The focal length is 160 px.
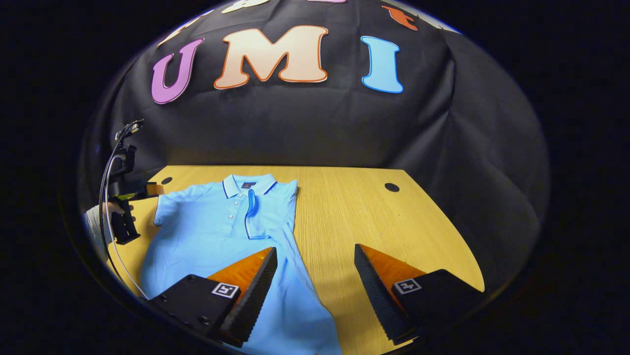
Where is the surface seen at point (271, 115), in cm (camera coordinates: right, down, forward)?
(-13.9, -23.6, 44.4)

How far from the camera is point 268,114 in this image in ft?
1.44

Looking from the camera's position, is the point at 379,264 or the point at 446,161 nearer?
the point at 379,264

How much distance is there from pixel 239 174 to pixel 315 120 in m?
0.33

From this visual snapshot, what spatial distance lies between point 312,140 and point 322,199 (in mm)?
235

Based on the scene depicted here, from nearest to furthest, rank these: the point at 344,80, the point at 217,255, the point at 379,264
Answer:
the point at 379,264 → the point at 217,255 → the point at 344,80

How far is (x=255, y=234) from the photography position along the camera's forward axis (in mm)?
290

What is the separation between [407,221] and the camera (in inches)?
13.96

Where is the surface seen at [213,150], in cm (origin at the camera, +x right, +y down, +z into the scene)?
(-38.4, -13.4, 49.2)

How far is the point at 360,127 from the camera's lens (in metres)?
0.50

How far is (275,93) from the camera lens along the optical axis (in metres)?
0.40

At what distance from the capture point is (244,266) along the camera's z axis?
9.7 cm

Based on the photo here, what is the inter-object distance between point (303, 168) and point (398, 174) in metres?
0.39

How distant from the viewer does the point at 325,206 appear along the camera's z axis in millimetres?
400

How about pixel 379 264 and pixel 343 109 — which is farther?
pixel 343 109

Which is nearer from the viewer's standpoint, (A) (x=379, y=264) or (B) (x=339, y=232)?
(A) (x=379, y=264)

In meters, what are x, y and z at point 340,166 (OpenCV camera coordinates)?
(0.098, -0.066, 0.600)

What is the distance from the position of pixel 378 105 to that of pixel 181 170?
0.83 meters

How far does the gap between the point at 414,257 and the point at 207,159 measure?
0.76m

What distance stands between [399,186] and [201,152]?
76.3cm

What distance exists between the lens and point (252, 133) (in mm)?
476

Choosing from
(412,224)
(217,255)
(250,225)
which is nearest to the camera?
(217,255)

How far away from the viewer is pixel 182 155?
0.47 metres
